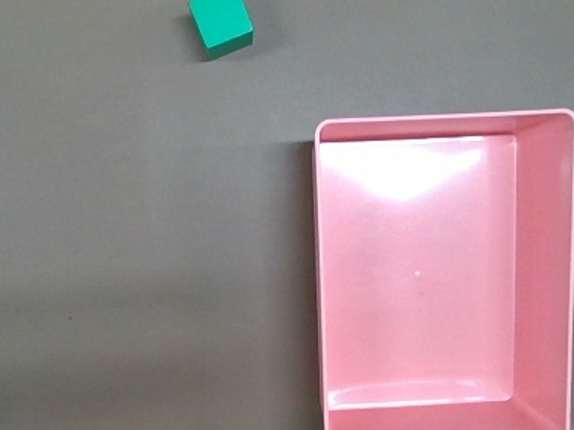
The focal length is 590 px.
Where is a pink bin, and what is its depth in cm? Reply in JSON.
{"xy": [447, 212], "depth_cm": 63.8}
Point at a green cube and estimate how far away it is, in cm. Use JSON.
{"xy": [218, 11], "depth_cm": 56.1}
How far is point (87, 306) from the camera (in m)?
0.65
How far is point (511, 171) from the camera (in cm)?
63.2
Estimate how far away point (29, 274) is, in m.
0.65
